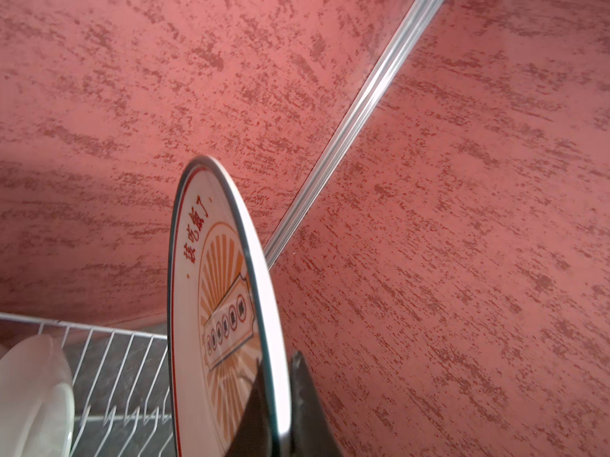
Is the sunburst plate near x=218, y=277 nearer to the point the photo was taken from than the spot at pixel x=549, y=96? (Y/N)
Y.
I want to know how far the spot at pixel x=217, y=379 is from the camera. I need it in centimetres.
14.8 cm.
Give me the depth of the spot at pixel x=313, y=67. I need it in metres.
0.422 m.
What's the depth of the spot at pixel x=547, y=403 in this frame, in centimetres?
43.2 cm.
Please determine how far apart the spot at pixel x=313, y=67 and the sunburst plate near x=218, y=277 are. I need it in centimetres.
39.4 cm.
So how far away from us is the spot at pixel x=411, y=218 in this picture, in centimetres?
53.7 cm.
